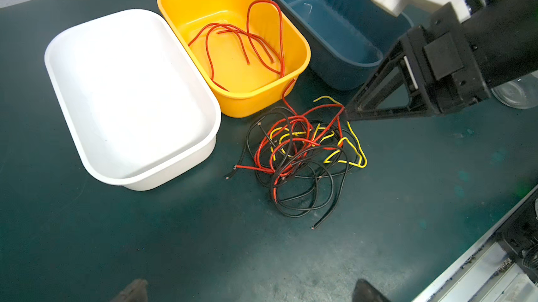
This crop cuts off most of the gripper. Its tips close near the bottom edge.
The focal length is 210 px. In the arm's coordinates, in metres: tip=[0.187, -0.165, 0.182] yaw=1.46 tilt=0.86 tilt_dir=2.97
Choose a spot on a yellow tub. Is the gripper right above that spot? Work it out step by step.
Yellow tub: at (189, 10)
Where the gripper would land: (236, 278)
Error right in the picture ≈ -0.090 m
Error up in the picture ≈ 0.413 m
Picture right, in the arm's axes = (cos(yaw), sin(yaw)) = (cos(1.46), sin(1.46)) = (0.111, 0.994)
Picture up, in the arm's axes = (-sin(yaw), cos(yaw)) = (-0.994, 0.111)
Move = error right × picture right + error up × picture up = -0.090 × (0.111, 0.994) + 0.413 × (-0.994, 0.111) = (-0.421, -0.044) m
Goal = tip + move = (0.187, -0.165) + (-0.421, -0.044) = (-0.234, -0.209) m
Distance to move = √((-0.421)² + (-0.044)²) = 0.423 m
Lined up (within 0.02 m)? 0.423 ≥ 0.02, so no
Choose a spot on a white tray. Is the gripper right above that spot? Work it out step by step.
White tray: at (136, 99)
Where the gripper would land: (236, 278)
Error right in the picture ≈ -0.161 m
Error up in the picture ≈ 0.243 m
Picture right, in the arm's axes = (cos(yaw), sin(yaw)) = (cos(1.46), sin(1.46)) = (0.111, 0.994)
Picture up, in the arm's axes = (-sin(yaw), cos(yaw)) = (-0.994, 0.111)
Move = error right × picture right + error up × picture up = -0.161 × (0.111, 0.994) + 0.243 × (-0.994, 0.111) = (-0.259, -0.133) m
Goal = tip + move = (0.187, -0.165) + (-0.259, -0.133) = (-0.072, -0.298) m
Distance to move = √((-0.259)² + (-0.133)²) = 0.291 m
Lined up (within 0.02 m)? 0.291 ≥ 0.02, so no
